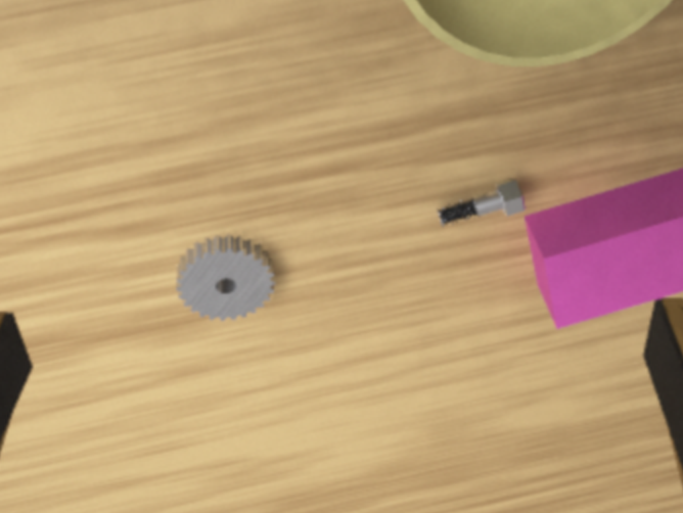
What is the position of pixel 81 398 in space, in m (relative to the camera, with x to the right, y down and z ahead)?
(-0.112, 0.061, 0.380)

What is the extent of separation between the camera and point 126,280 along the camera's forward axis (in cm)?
34.0

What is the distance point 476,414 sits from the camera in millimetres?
424

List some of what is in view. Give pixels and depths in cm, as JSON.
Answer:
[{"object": "block", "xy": [670, 233], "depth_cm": 32.3}, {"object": "bolt", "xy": [486, 204], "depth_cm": 32.4}, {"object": "gear", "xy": [226, 277], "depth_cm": 33.3}]

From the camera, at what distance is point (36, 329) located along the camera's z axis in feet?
1.15

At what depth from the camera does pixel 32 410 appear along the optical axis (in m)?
0.38

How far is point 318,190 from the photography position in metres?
0.32

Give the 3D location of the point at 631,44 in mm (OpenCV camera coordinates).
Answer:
(103, -75, 296)

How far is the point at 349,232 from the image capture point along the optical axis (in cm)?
33.7

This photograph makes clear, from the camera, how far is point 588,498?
1.600 ft

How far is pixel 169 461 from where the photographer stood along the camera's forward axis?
0.42m
